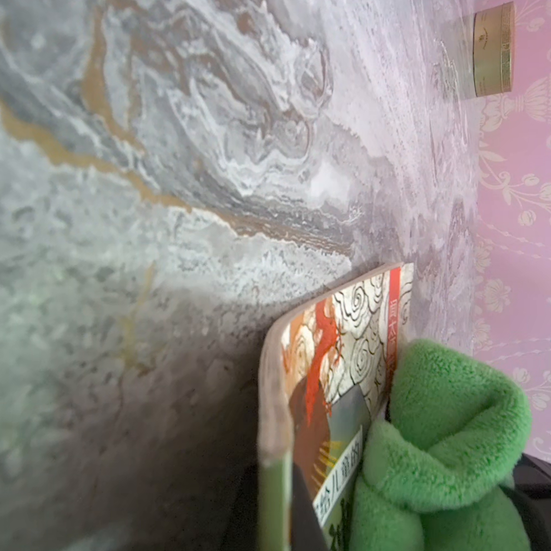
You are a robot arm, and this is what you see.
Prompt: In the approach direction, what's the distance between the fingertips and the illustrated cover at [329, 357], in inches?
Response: 1.8in

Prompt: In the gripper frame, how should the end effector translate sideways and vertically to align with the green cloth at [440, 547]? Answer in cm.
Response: Right by 5.9cm, down by 5.4cm

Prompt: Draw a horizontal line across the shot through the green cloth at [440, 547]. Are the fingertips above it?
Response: Yes

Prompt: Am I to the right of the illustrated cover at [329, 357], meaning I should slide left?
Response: No

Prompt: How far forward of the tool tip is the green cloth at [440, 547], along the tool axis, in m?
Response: 0.014m

